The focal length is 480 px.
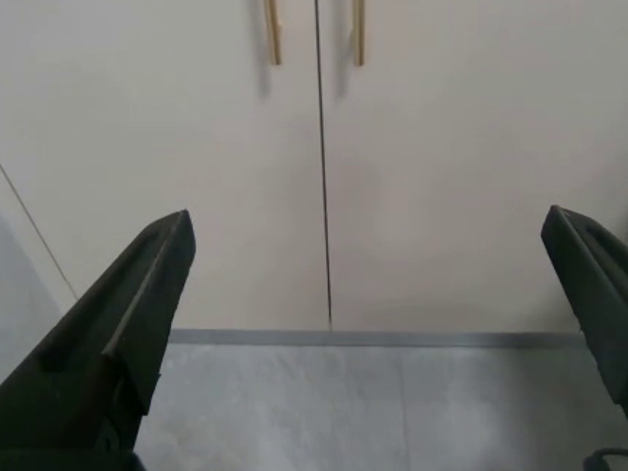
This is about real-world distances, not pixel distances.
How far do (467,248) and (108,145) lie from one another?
1.548ft

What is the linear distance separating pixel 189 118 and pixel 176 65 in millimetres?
59

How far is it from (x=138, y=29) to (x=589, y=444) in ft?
2.773

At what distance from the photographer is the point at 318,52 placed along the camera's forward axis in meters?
0.482

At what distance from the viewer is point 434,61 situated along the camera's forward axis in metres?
0.478

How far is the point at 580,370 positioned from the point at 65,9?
909mm

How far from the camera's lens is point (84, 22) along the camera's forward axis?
0.484 meters

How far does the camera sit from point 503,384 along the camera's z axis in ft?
2.606

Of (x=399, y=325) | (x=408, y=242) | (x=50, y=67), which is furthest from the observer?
(x=399, y=325)

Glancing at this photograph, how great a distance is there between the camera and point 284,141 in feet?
1.801

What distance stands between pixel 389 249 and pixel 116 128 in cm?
36.8

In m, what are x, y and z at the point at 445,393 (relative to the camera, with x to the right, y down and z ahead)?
(0.225, 0.269, 0.789)

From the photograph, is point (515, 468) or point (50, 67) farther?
point (515, 468)

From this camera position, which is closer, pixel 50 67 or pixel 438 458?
pixel 50 67

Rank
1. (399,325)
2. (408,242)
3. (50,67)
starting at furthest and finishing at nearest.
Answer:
(399,325), (408,242), (50,67)

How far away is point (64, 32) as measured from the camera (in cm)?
49.2

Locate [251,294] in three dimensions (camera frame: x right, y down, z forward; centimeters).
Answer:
(-9.2, 8.9, 71.8)

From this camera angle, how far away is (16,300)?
665 mm

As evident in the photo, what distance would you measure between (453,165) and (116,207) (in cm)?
42.9

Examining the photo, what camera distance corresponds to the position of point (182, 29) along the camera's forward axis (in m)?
0.478

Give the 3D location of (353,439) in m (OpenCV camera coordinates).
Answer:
(0.063, 0.324, 0.742)

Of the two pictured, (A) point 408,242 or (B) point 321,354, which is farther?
(B) point 321,354

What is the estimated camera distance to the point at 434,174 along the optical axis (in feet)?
1.851
